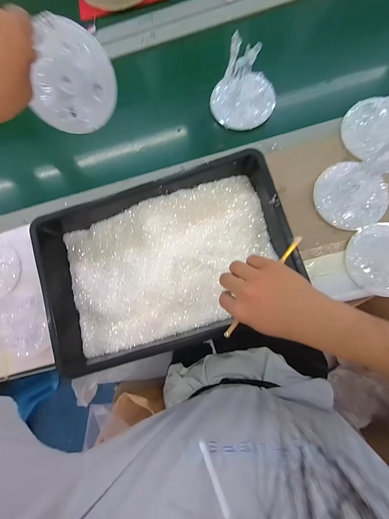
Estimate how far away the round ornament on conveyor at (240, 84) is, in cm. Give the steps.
Edge pixels: (237, 30), (237, 131)
Actual span ≈ 18.6 cm
Span in pixels = 131 − 30 = 101 px
Focal length ≈ 230 px
Depth = focal length × actual span ÷ span in pixels = 230 × 18.6 ÷ 101 = 42.4 cm
